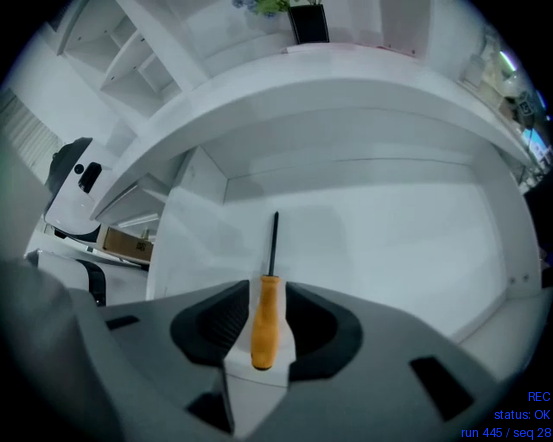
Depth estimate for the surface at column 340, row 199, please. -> It's about 151 millimetres away.
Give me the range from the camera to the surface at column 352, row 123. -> Close to 120 millimetres.
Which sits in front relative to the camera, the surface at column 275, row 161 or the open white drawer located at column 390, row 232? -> Closer: the open white drawer located at column 390, row 232
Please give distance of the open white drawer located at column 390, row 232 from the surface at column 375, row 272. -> About 50 millimetres apart.
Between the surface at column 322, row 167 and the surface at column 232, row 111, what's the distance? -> Around 158 millimetres.
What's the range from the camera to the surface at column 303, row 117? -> That's 122 millimetres.
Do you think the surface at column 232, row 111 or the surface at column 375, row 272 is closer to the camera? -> Pretty sure it's the surface at column 232, row 111.
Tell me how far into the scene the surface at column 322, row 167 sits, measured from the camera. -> About 177 millimetres from the camera.
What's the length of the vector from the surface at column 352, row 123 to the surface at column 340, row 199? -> That's roughly 96 millimetres.
